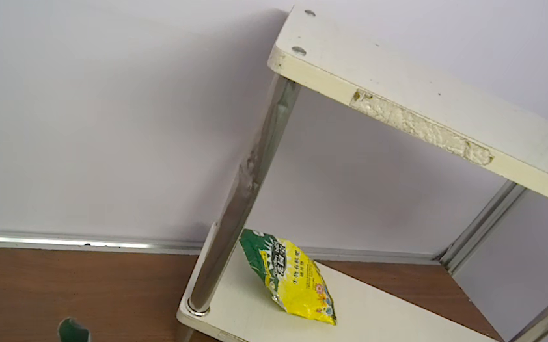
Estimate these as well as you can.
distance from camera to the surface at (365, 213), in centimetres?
approximately 79.1 centimetres
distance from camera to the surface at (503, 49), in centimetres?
approximately 70.4 centimetres
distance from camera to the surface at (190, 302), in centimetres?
approximately 48.5 centimetres
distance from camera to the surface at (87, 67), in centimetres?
approximately 48.1 centimetres
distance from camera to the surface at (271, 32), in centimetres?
approximately 54.7 centimetres
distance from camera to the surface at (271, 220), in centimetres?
approximately 71.9 centimetres
